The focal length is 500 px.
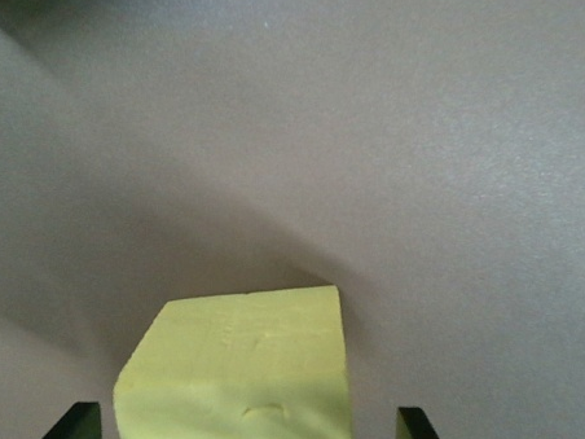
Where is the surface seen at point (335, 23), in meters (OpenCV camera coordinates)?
(0.013, -0.061, 0.159)

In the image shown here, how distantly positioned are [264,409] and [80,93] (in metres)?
0.117

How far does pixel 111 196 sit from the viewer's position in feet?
0.572

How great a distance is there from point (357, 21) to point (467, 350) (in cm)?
12.2

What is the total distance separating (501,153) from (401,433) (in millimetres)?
94

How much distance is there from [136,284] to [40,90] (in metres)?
0.074

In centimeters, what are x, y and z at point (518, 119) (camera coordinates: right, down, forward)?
(7.3, -3.2, 16.4)

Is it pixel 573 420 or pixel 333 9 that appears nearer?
pixel 333 9

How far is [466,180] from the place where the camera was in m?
0.170

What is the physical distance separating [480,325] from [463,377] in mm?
22

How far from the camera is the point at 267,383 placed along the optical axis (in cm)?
12.2

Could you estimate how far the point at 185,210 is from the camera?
0.574ft

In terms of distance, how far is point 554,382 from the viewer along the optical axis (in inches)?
7.37

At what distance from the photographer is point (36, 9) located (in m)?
0.160

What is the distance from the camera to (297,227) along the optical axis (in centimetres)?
17.5

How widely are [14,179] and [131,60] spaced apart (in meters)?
0.060

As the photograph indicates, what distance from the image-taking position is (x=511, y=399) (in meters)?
0.189

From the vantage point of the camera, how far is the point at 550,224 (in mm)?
173

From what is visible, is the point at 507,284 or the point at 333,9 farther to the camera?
the point at 507,284

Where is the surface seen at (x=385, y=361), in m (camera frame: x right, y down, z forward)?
(0.035, 0.054, 0.187)
